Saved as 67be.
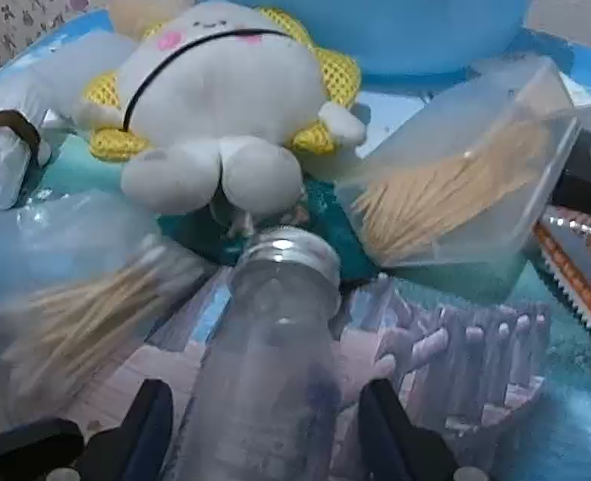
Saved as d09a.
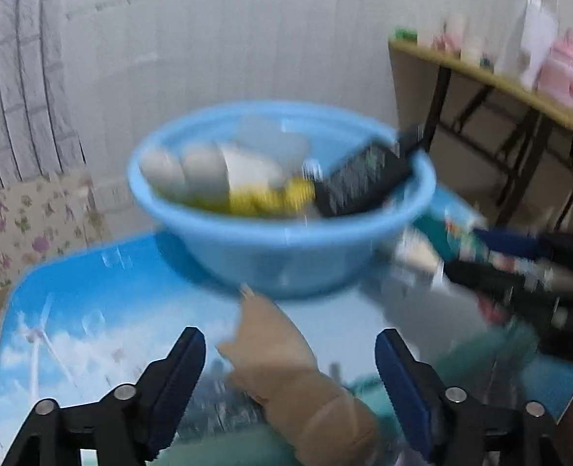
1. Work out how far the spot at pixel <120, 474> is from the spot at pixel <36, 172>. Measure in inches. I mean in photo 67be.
Approx. 7.7 inches
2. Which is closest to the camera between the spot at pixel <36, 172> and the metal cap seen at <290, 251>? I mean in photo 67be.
The metal cap seen at <290, 251>
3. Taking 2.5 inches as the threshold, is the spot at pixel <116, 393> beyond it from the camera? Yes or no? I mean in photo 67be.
Yes
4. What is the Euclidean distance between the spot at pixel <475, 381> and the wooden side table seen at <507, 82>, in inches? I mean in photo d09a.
Approx. 23.6 inches
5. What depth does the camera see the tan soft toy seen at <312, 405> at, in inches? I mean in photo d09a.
Approx. 4.8 inches
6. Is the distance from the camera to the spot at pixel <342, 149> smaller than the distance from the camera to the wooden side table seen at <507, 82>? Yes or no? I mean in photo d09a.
Yes
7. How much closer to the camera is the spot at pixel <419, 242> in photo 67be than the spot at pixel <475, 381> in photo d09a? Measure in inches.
1.1 inches
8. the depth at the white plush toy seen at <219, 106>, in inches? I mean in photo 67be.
Approx. 6.0 inches
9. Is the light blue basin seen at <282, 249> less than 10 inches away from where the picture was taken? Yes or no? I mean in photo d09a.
Yes
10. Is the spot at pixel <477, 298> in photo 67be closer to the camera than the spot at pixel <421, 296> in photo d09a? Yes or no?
Yes
